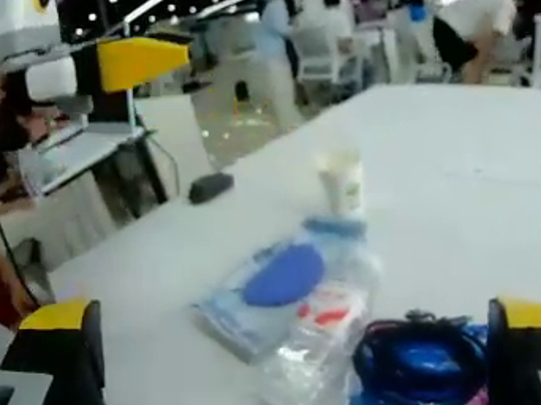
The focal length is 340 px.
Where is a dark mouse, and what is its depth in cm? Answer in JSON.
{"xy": [206, 187], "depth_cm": 62.7}
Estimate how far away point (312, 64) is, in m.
3.022
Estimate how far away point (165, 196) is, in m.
0.956
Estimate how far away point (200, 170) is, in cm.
215.2
